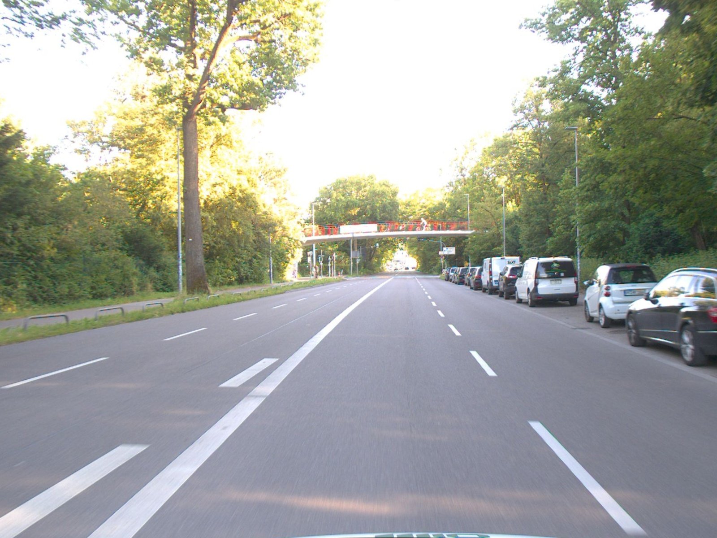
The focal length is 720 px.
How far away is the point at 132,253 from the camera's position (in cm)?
3934

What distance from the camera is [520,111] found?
50.3m

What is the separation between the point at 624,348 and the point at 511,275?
65.8 feet

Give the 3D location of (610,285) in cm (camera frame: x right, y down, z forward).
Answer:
(638, 39, 1807)

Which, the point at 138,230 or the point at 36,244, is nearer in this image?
the point at 36,244

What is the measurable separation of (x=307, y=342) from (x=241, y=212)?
3874 cm

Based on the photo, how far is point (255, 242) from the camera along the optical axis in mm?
50992

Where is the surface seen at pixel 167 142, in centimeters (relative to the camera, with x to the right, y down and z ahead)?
(-1187, -752, 4569)

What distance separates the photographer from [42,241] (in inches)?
1036

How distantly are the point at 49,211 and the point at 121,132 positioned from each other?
24.5m

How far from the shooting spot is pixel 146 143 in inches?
1833

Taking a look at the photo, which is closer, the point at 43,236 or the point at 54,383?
the point at 54,383

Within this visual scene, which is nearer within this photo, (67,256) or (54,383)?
(54,383)

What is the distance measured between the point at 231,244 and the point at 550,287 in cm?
2755

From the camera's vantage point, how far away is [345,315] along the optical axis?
2192cm

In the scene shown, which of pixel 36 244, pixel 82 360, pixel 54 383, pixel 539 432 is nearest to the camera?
pixel 539 432

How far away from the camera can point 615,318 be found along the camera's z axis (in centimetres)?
1814

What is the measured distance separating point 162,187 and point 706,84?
33183 millimetres

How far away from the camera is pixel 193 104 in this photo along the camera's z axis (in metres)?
33.6

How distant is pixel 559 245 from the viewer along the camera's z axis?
47.0 metres

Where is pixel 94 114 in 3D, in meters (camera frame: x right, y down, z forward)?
(-16.43, -9.19, 45.97)

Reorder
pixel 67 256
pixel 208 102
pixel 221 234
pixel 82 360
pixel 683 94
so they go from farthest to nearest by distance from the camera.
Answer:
pixel 221 234, pixel 208 102, pixel 67 256, pixel 683 94, pixel 82 360

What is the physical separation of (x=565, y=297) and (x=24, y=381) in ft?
71.5
